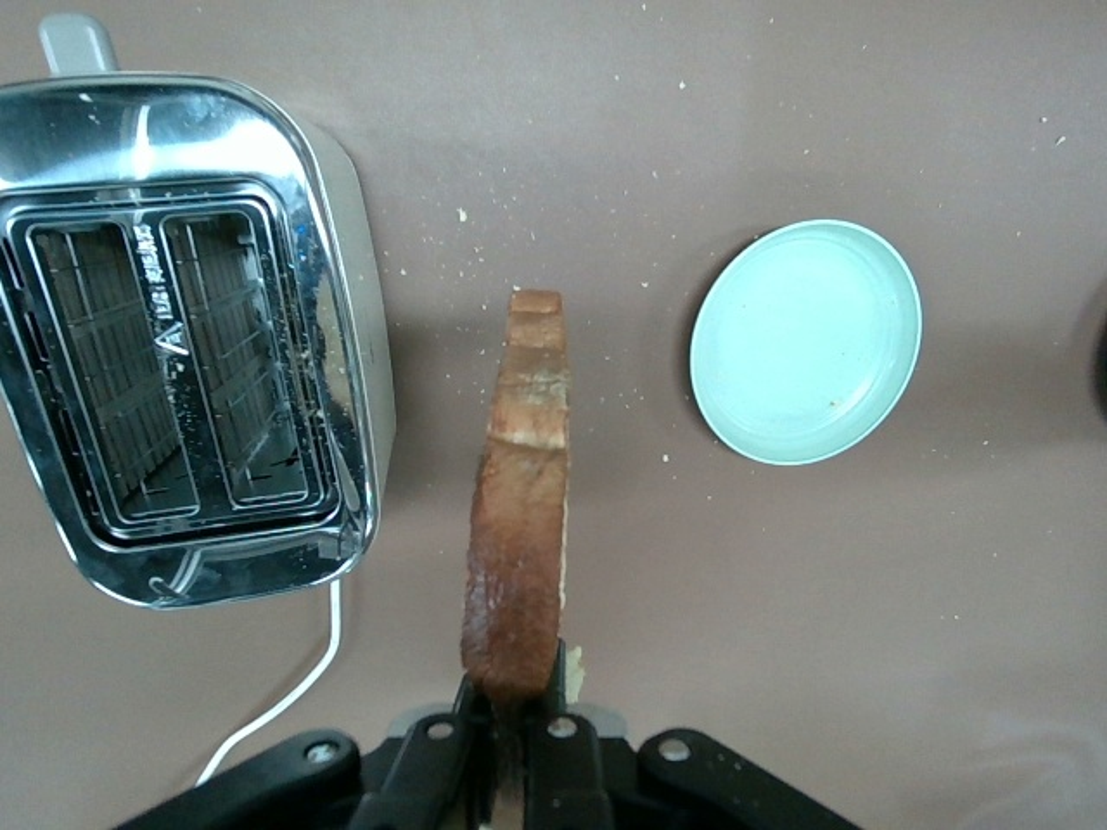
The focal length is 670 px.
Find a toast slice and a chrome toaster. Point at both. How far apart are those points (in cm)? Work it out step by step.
Toast slice: pixel (519, 519), depth ≈ 13.1 cm
Chrome toaster: pixel (184, 338), depth ≈ 29.8 cm
Gap across the image ≈ 17.0 cm
Depth gap = 29.8 - 13.1 = 16.7 cm
Total distance = √(gap across the image² + depth gap²) = √(17.0² + 16.7²) = 23.8 cm
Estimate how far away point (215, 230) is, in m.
0.312
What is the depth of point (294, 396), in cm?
31.5
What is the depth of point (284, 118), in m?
0.284
